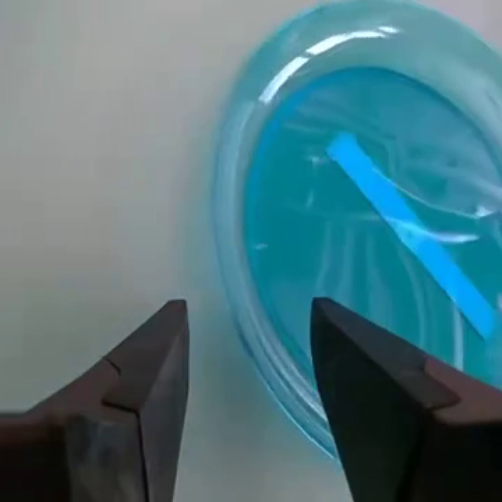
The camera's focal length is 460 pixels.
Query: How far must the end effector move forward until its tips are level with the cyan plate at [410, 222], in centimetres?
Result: 4.8 centimeters
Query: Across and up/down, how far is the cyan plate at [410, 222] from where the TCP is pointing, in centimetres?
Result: 5.9 centimeters to the right, 1.2 centimeters up
